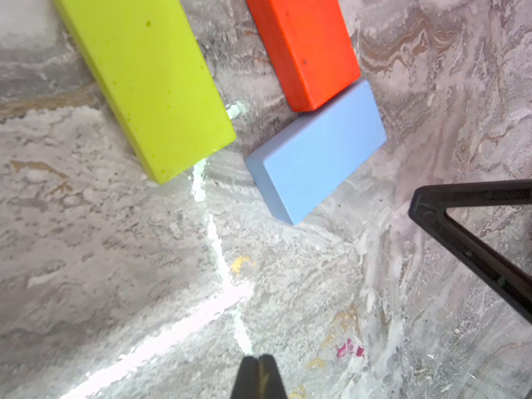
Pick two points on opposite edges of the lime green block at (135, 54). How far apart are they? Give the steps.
Actual size ≈ 3.0 cm
Edge pixels: (93, 73), (191, 31)
Apparent size = sqrt((191 - 93)^2 + (73 - 31)^2) = 107 px
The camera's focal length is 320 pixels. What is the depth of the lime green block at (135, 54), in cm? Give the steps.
Depth = focal length * actual size / apparent size = 320 * 3.0 / 107 = 9.0 cm
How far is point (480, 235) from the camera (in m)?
0.23
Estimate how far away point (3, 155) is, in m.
0.09
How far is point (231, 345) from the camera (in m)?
0.13
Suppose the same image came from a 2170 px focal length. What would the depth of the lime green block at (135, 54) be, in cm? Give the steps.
Depth = focal length * actual size / apparent size = 2170 * 3.0 / 107 = 60.8 cm
